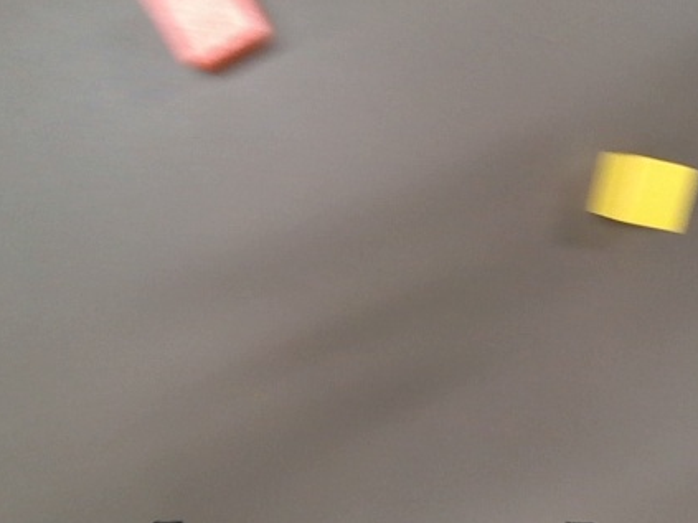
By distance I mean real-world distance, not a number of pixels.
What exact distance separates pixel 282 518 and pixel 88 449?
16.3cm

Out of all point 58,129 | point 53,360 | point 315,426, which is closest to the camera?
point 58,129

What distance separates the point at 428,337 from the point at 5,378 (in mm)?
315

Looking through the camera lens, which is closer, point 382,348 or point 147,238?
point 147,238

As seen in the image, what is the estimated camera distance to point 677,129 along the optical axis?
501 mm

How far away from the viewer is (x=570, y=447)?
551mm

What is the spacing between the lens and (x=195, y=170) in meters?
0.470

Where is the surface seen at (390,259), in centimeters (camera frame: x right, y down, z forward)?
(3.3, -0.1, 49.8)

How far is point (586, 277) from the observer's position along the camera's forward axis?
1.702ft

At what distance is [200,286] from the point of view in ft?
1.599

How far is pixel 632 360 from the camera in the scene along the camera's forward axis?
54.0 centimetres

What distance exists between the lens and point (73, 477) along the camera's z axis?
19.97 inches

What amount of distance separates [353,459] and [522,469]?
0.501 ft

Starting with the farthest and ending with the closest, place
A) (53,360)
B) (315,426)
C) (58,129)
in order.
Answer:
(315,426)
(53,360)
(58,129)

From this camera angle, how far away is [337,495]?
535 millimetres

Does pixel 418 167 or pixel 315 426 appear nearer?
pixel 418 167

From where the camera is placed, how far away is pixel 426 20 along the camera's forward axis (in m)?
0.465

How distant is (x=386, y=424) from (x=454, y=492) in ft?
0.306

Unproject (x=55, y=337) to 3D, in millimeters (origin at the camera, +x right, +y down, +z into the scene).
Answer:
(-211, 56, 484)

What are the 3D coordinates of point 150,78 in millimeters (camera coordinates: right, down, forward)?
(-132, -123, 455)

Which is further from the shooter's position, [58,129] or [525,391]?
[525,391]

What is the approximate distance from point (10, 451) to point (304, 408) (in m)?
0.219

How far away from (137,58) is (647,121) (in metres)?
0.384
